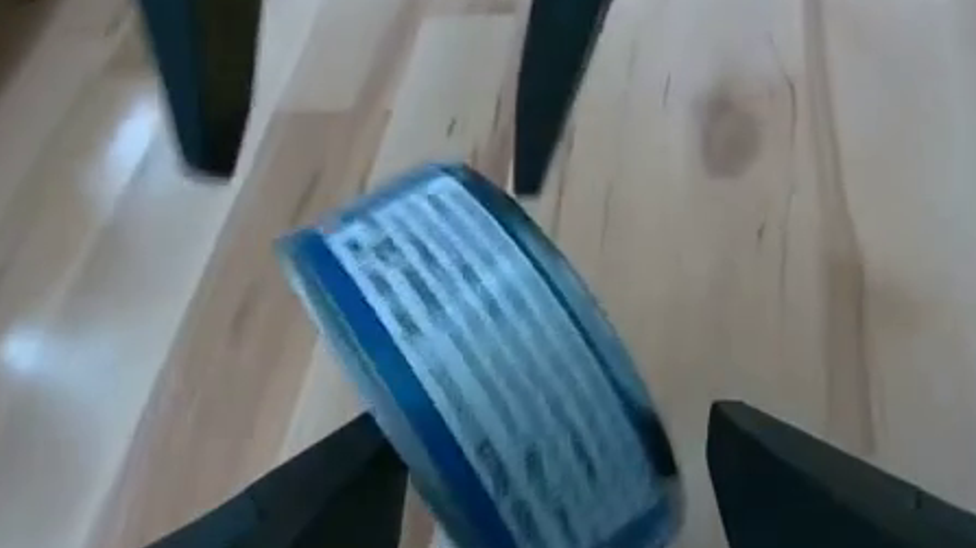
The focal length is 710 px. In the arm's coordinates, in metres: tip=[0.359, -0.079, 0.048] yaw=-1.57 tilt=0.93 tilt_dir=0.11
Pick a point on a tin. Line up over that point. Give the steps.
Tin: pixel (479, 407)
Going straight down, the gripper lands at: (567, 437)
Offset right in the picture ≈ -0.010 m
Offset up in the picture ≈ -0.005 m (as if seen from straight overhead; perspective puts the point's pixel above the landing spot)
Picture right, in the arm's axes = (cos(yaw), sin(yaw)) = (cos(-1.57), sin(-1.57)) = (0.001, -1.000)
Picture up, in the arm's axes = (-sin(yaw), cos(yaw)) = (1.000, 0.001)
Move = offset right · picture right + offset up · picture up = -0.010 · (0.001, -1.000) + (-0.005) · (1.000, 0.001) = (-0.005, 0.010) m
Target = tip + move = (0.359, -0.079) + (-0.005, 0.010) = (0.354, -0.069) m
Distance to move = √((-0.005)² + 0.010²) = 0.011 m
Lined up before moving (within 0.02 m)? 0.011 < 0.02, so yes
